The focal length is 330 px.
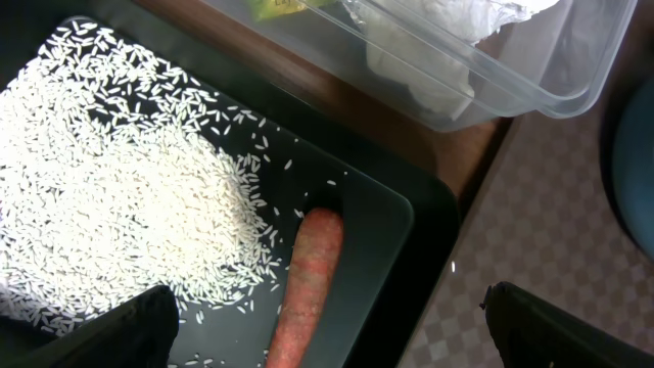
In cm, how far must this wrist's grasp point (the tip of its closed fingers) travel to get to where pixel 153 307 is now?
4.6

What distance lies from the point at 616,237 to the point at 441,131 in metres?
0.168

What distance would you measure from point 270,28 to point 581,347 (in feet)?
0.703

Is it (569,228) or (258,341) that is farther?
(569,228)

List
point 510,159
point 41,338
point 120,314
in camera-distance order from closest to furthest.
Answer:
point 120,314
point 41,338
point 510,159

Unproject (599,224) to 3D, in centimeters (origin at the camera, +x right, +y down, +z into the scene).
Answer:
(20.9, 3.1, 25.5)

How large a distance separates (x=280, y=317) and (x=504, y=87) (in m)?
0.165

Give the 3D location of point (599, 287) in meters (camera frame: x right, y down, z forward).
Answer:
(0.206, 0.079, 0.251)

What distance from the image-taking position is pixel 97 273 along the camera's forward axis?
0.613 ft

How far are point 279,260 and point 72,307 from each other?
4.61 inches

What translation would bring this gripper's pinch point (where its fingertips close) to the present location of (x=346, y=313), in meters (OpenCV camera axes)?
(0.012, 0.049, 0.118)

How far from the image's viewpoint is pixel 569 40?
0.174 metres

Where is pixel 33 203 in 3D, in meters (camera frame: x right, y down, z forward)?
(-0.165, 0.011, 0.183)

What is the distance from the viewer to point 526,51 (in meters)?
0.205

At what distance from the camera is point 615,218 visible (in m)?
0.258

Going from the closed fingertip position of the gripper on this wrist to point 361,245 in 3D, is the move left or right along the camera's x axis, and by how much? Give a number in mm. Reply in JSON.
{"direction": "right", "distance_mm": 22}

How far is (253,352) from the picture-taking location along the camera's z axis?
200mm

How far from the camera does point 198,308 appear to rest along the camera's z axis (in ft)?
0.642

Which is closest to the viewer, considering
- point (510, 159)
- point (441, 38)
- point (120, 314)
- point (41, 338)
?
point (120, 314)

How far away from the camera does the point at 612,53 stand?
5.85 inches

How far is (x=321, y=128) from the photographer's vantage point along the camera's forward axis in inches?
7.74

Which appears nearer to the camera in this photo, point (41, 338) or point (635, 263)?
point (41, 338)

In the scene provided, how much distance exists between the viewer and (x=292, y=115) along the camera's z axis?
19.7cm

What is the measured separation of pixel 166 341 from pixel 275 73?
17.1 cm

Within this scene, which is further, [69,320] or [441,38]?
[69,320]

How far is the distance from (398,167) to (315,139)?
54 millimetres

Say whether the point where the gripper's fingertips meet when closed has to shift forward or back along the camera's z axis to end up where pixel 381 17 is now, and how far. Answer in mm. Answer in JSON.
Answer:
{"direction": "forward", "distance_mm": 45}
